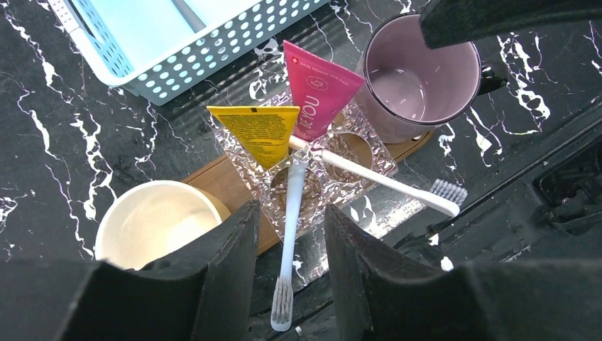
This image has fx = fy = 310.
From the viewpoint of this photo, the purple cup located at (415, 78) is 11.8 inches away.
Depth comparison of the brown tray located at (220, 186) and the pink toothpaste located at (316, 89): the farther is the brown tray.
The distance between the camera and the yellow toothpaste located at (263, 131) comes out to 7.1 inches.
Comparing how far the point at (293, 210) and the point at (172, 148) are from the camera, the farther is the point at (172, 148).
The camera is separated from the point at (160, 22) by 13.5 inches.
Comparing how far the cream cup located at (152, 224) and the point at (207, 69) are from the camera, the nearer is the cream cup located at (152, 224).
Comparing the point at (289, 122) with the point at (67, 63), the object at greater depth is the point at (67, 63).
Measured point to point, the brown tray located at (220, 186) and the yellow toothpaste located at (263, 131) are 5.3 inches apart.
